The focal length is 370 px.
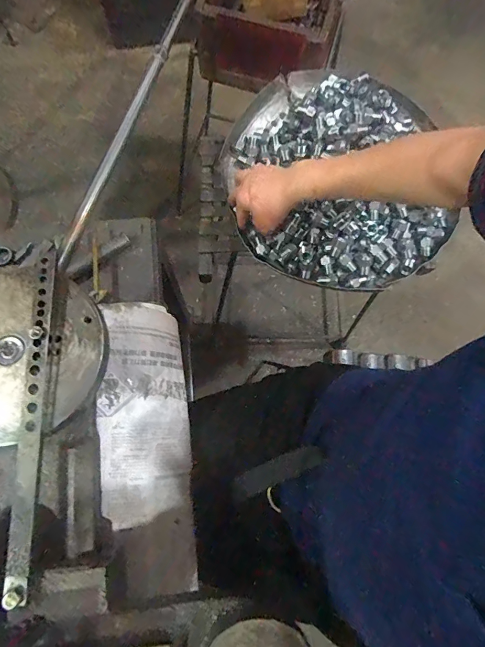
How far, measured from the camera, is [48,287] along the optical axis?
0.403 metres

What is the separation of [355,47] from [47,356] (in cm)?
190.4

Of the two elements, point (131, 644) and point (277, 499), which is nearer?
point (131, 644)

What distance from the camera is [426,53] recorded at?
169.8cm

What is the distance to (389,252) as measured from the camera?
0.580 meters

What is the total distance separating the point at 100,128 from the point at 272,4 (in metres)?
1.045

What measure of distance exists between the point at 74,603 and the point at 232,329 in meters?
0.971

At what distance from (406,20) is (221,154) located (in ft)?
5.303

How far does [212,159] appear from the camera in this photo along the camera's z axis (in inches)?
25.62

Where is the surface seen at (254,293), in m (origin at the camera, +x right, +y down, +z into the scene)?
(0.042, -0.105, 1.318)

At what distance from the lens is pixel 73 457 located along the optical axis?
1.266 feet

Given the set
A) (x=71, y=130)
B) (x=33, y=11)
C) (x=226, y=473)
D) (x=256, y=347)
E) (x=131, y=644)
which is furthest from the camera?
(x=33, y=11)

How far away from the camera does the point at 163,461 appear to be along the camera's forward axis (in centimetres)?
50.4

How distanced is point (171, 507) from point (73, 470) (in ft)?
0.559

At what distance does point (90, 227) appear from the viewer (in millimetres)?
575

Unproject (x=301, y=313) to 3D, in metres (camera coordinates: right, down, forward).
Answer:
(0.213, -0.037, 1.335)

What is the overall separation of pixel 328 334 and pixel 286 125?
0.846m

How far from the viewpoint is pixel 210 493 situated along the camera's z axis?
52.7 centimetres

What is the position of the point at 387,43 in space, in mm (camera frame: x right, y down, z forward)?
(641, -1240, 1646)

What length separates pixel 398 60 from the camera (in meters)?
1.672

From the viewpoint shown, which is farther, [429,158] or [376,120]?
[376,120]

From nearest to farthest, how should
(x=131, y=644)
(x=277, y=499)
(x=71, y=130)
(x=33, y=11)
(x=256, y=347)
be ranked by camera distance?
1. (x=131, y=644)
2. (x=277, y=499)
3. (x=256, y=347)
4. (x=71, y=130)
5. (x=33, y=11)

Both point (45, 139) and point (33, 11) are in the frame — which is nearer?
point (45, 139)
